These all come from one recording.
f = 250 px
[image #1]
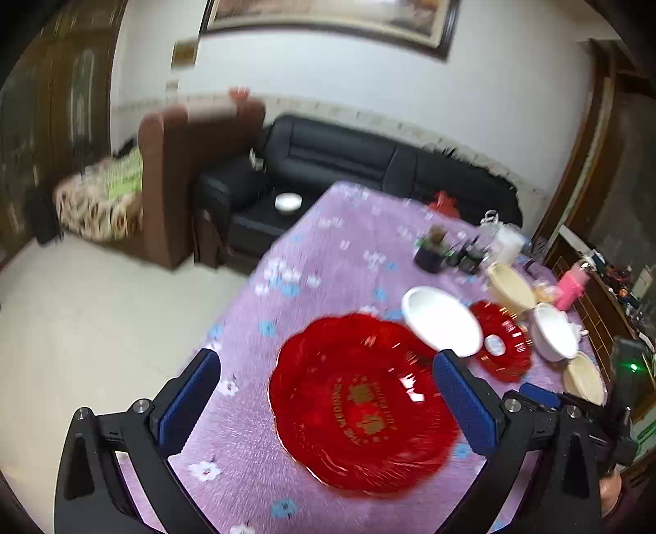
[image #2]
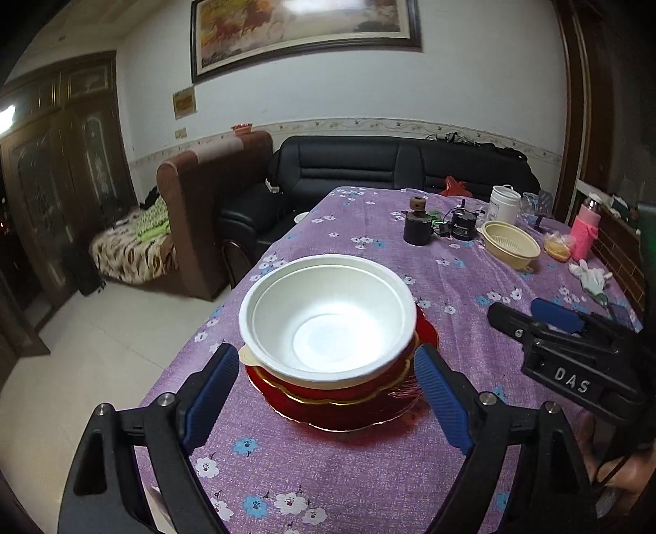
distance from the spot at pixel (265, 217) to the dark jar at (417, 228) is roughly one hundred ten centimetres
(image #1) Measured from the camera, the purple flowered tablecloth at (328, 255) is forty-five centimetres away.
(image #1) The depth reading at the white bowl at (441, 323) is thirty-six centimetres.
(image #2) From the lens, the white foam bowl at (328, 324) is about twenty-five centimetres away.
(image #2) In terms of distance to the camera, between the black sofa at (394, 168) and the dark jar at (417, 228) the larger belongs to the black sofa.
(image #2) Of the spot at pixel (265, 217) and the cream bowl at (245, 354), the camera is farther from the spot at pixel (265, 217).
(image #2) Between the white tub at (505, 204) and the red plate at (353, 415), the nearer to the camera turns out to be the red plate.
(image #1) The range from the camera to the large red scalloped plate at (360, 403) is twenty-five centimetres.
